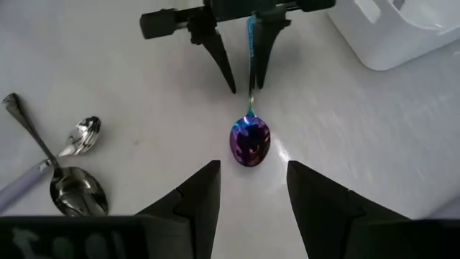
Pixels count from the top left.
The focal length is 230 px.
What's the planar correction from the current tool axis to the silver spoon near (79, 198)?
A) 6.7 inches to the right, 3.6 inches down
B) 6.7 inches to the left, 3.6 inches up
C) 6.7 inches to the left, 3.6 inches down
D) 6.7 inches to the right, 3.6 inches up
C)

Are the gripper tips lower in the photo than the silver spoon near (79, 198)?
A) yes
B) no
B)

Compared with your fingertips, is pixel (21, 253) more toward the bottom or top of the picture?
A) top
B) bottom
B)

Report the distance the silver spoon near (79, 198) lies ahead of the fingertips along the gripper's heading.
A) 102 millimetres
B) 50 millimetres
A)

